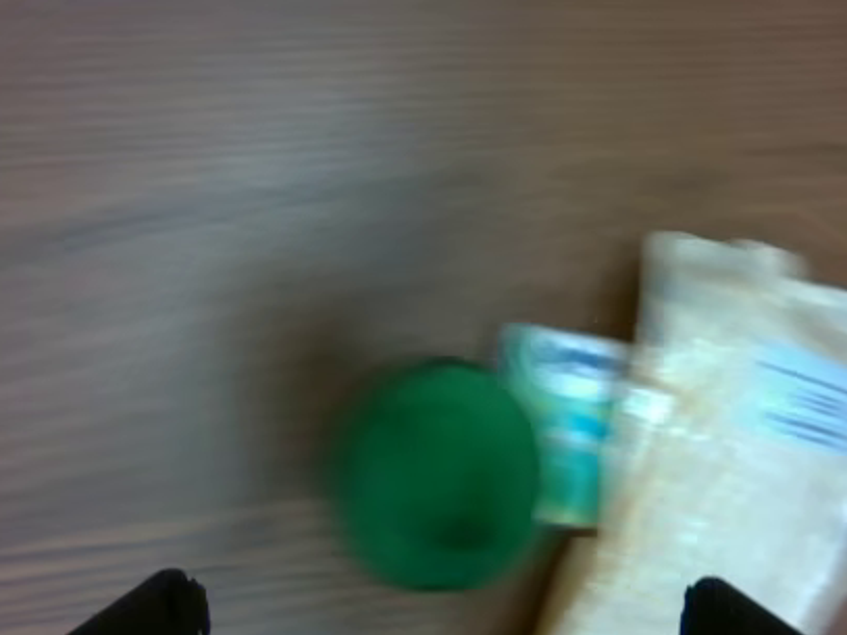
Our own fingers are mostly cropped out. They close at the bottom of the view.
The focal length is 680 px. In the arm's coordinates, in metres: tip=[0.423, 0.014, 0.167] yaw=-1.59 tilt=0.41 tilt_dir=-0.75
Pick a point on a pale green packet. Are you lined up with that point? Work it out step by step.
Pale green packet: pixel (562, 367)
Where the gripper would land: (366, 451)
Gap right in the image ≈ 0.081 m
Gap up in the image ≈ 0.014 m
Image right, in the arm's axes = (cos(yaw), sin(yaw)) = (cos(-1.59), sin(-1.59)) = (-0.019, -1.000)
Image up, in the arm's axes = (-sin(yaw), cos(yaw)) = (1.000, -0.019)
Move = gap right · image right + gap up · image up = 0.081 · (-0.019, -1.000) + 0.014 · (1.000, -0.019) = (0.012, -0.081) m
Target = tip + move = (0.423, 0.014) + (0.012, -0.081) = (0.435, -0.067) m
Distance to move = √(0.012² + (-0.081)²) = 0.082 m
Lined up (within 0.02 m)? 0.082 ≥ 0.02, so no
